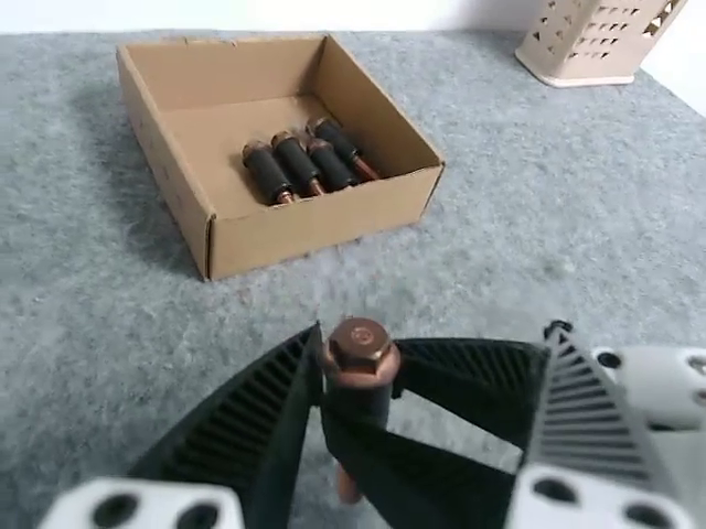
If the cardboard box near (x=202, y=98) rested centered on top of the coppery hex-headed bolt near (x=359, y=344), would it hide the coppery hex-headed bolt near (x=359, y=344) from a camera looking straight down? Answer: yes
Which half of the photo could you skip when looking for the part of the cardboard box near (x=202, y=98), right or left? Answer: right
If someone wrote a minus sign in front of their answer for the length of the coppery hex-headed bolt near (x=359, y=344) minus the length of the cardboard box near (x=202, y=98), did they err? Answer: no
